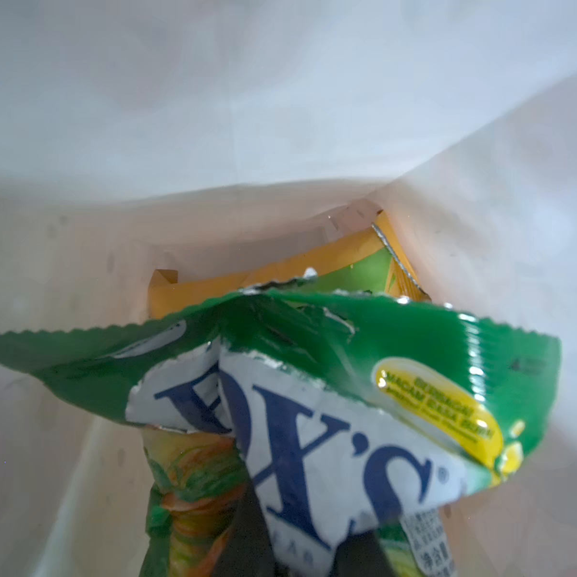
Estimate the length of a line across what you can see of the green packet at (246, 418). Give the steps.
Real span ≈ 10.9 cm
Edge pixels: (49, 387), (521, 462)
Apparent span = √((521 - 49)² + (462 - 387)²) = 478 px
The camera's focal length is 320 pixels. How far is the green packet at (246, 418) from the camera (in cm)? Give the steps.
Depth = focal length · real span / apparent span = 320 · 10.9 / 478 = 7.3 cm
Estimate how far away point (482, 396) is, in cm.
6.4
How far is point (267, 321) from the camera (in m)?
0.072
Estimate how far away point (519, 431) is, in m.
0.065
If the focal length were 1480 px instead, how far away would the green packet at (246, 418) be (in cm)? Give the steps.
Depth = focal length · real span / apparent span = 1480 · 10.9 / 478 = 33.7 cm
